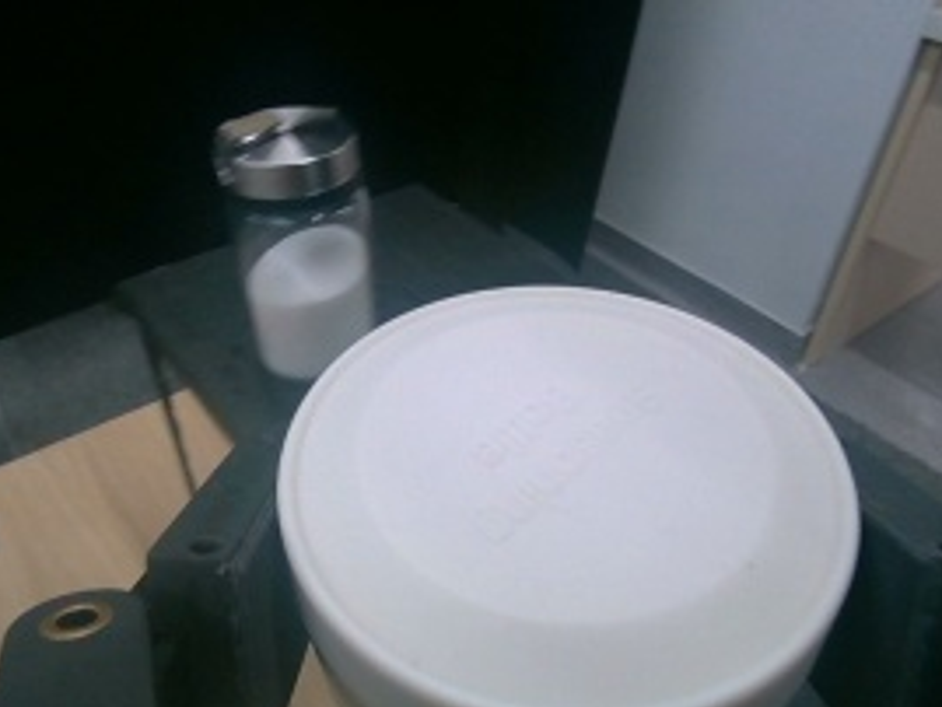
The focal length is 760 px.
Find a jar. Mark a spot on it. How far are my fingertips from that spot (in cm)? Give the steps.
Where the fingertips would meet: at (531, 464), depth ≈ 11.2 cm
Jar: at (569, 561), depth ≈ 7.6 cm
Forward = object depth − fingertip depth = 7.6 − 11.2 = -3.6 cm
Right of the fingertips ≈ 0.1 cm
Down from the fingertips ≈ 0.8 cm
Straight-line distance = √(forward² + right² + down²) = √((-3.6)² + 0.1² + 0.8²) = 3.7 cm
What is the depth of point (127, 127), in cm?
82.2
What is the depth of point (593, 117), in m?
1.30
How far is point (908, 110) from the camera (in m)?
1.38
